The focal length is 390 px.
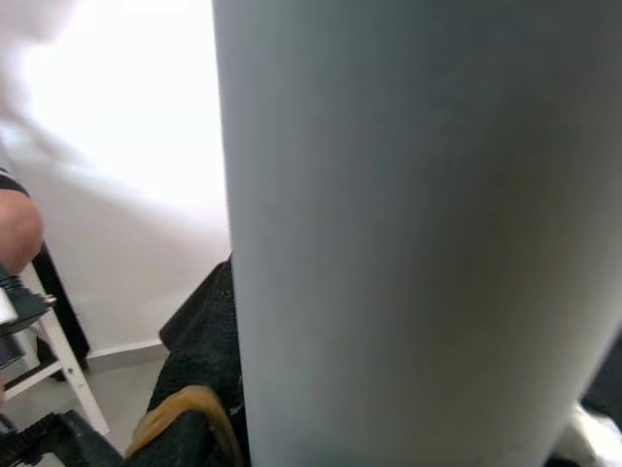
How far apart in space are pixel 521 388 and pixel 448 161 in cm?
3.0

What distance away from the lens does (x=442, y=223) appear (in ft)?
0.12

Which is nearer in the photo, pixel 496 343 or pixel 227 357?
pixel 496 343

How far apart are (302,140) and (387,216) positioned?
0.036 ft

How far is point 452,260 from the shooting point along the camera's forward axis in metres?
0.04

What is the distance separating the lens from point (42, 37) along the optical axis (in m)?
0.84

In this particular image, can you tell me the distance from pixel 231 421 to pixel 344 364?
2.7 cm

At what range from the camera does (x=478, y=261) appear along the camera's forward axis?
0.04 metres

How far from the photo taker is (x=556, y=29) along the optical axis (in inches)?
1.26

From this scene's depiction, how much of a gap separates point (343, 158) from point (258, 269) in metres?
0.02

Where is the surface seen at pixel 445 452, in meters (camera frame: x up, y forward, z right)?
(-0.031, 0.055, 0.019)

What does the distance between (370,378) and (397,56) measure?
3.7 centimetres

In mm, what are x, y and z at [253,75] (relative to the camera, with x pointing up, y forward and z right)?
(15, 38, -6)

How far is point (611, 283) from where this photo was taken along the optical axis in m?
0.04

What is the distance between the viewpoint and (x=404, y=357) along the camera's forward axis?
46mm

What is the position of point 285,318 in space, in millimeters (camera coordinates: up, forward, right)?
(-11, 49, -3)

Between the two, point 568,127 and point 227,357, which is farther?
point 227,357

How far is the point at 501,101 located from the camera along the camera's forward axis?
3.3 centimetres

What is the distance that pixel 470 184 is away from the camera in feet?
0.12
